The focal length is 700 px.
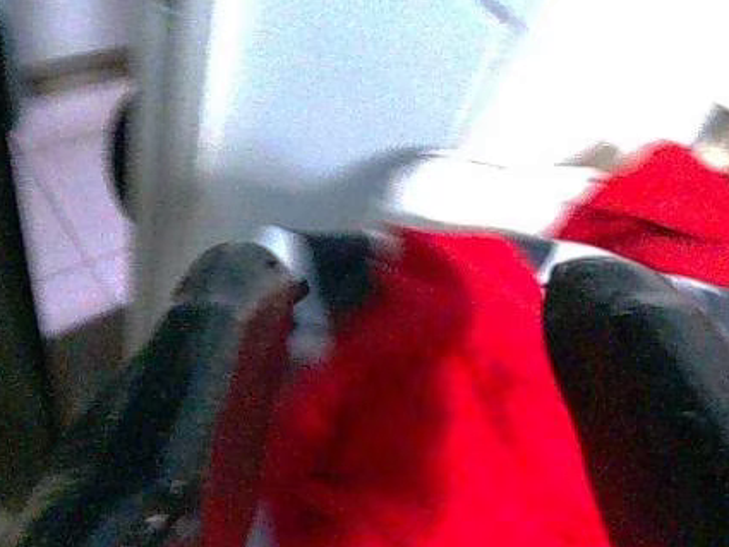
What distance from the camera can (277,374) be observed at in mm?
96

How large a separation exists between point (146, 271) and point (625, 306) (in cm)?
36.4

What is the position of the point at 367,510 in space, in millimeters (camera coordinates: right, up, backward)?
(1, -41, -125)

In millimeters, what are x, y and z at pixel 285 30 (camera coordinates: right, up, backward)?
(-29, 89, -247)

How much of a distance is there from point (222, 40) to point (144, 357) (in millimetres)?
223

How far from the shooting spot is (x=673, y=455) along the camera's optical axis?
0.07 m

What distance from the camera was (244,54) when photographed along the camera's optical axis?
27.0 centimetres

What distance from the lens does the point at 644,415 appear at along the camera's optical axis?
2.83 inches

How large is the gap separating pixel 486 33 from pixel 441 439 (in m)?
0.11

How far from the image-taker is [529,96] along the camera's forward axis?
0.618 ft

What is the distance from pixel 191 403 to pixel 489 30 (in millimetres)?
148

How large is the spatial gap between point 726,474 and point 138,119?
314 millimetres

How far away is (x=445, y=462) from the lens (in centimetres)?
12.7

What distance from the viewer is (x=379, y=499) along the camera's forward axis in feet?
0.41

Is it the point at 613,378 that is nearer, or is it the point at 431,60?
the point at 613,378

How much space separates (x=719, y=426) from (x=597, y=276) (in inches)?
1.18

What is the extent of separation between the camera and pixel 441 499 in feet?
0.41

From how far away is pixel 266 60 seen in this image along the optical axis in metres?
0.26

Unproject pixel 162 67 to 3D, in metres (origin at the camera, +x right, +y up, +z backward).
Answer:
(-0.088, 0.089, -0.291)
